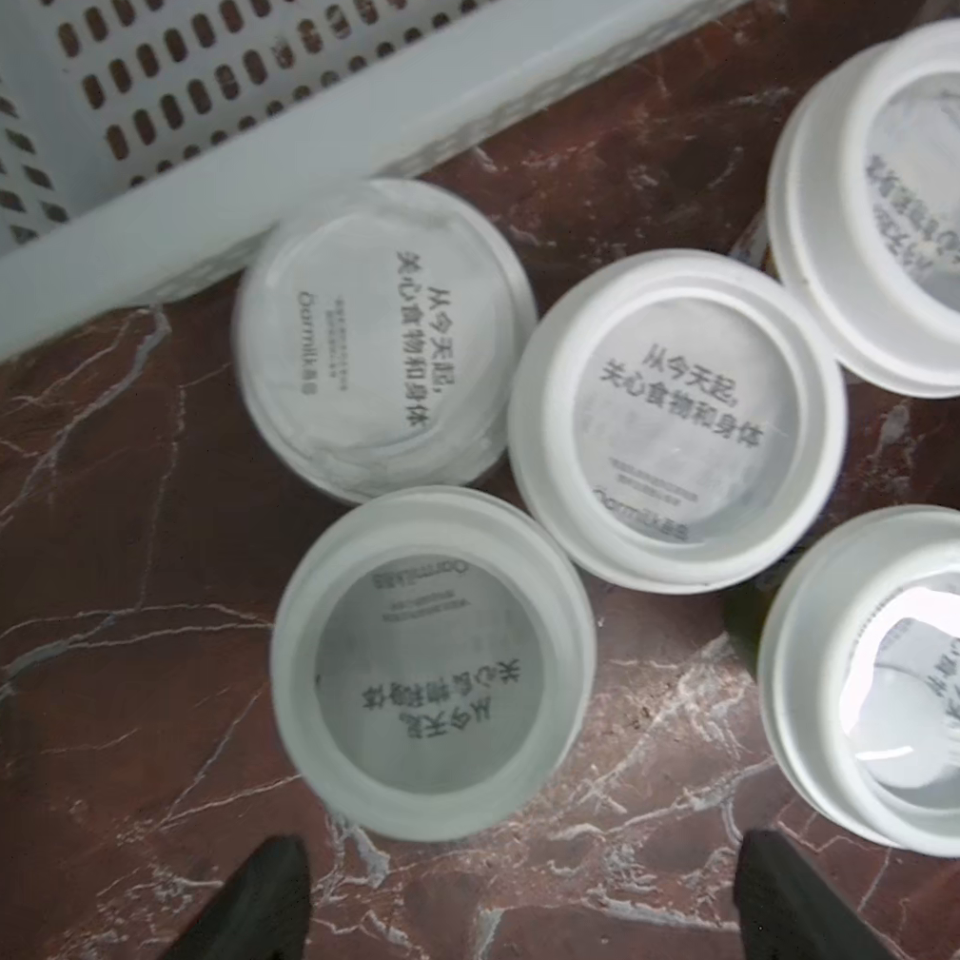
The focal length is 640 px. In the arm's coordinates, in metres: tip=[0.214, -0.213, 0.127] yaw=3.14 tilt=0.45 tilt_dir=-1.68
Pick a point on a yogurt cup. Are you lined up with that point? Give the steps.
Yogurt cup: pixel (437, 636)
Going straight down, the gripper lands at: (511, 745)
Gap right in the picture ≈ -0.016 m
Gap up in the picture ≈ 0.021 m
Picture right, in the arm's axes = (cos(yaw), sin(yaw)) = (cos(3.14), sin(3.14)) = (-1.000, 0.002)
Picture up, in the arm's axes = (-sin(yaw), cos(yaw)) = (-0.002, -1.000)
Move = gap right × picture right + gap up × picture up = -0.016 × (-1.000, 0.002) + 0.021 × (-0.002, -1.000) = (0.016, -0.021) m
Target = tip + move = (0.214, -0.213) + (0.016, -0.021) = (0.230, -0.234) m
Length of the move = √(0.016² + (-0.021)²) = 0.026 m
Lined up (within 0.02 m)? 0.026 ≥ 0.02, so no
